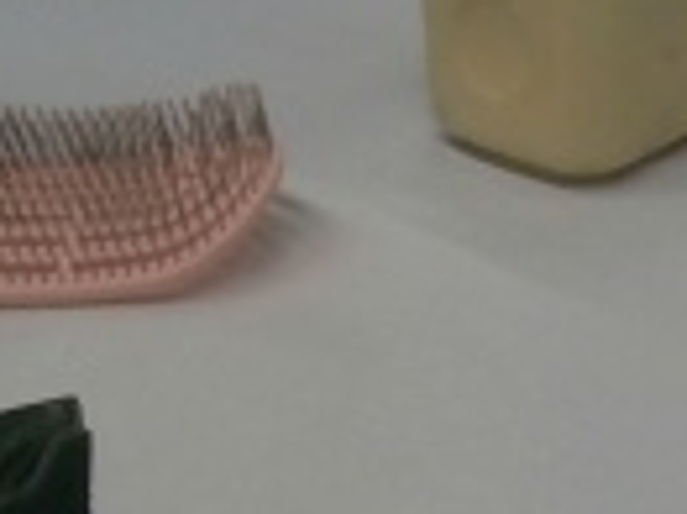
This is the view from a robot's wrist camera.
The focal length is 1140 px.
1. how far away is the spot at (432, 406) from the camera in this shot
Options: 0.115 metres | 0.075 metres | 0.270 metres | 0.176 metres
0.270 metres
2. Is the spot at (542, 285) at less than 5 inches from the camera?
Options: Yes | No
No
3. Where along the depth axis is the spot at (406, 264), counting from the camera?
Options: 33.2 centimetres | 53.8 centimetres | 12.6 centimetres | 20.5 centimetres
33.2 centimetres
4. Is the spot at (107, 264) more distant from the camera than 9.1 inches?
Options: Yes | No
Yes
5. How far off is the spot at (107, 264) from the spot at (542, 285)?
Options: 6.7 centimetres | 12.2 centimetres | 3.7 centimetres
12.2 centimetres
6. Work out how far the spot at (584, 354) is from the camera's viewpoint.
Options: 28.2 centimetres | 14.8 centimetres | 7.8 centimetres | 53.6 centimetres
28.2 centimetres
